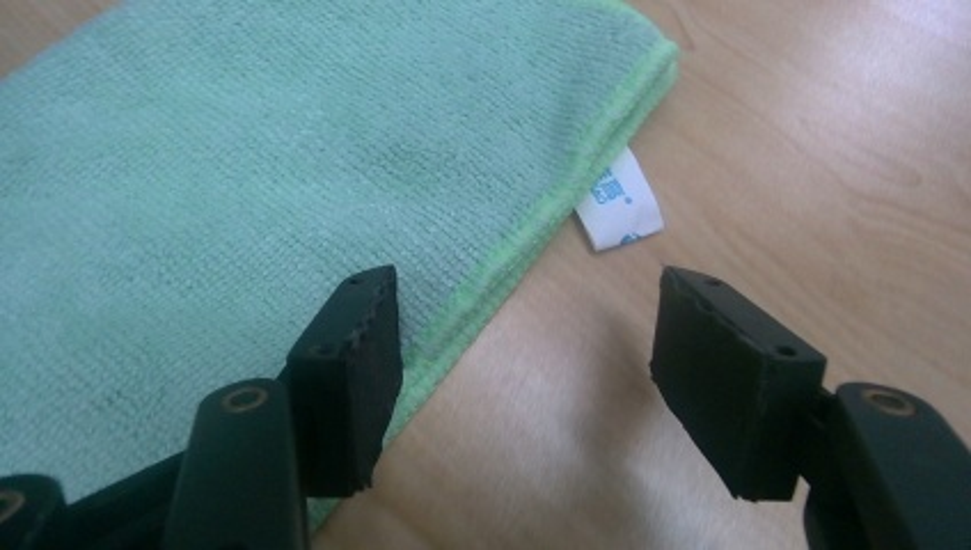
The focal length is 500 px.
> For a 0.9 centimetres opening, is the small white tag at (619,211) narrow enough? Reply YES or NO.
NO
